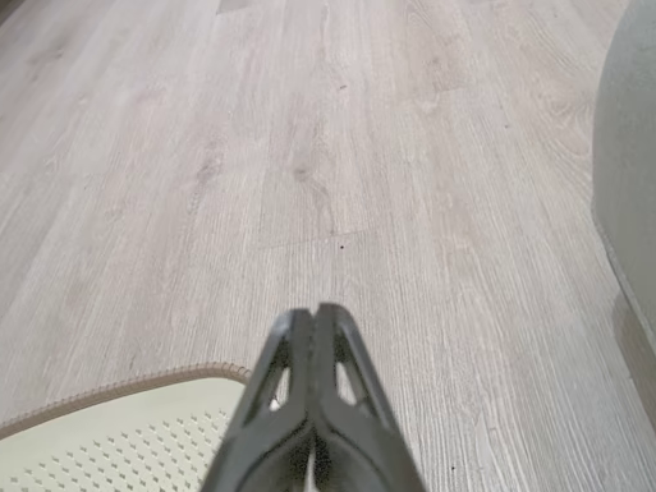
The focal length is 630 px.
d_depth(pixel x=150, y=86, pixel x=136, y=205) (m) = 0.338
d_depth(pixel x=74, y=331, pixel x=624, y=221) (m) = 0.339
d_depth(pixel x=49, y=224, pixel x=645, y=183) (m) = 0.613
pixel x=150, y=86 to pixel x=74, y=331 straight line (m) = 0.705
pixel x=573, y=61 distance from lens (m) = 1.017
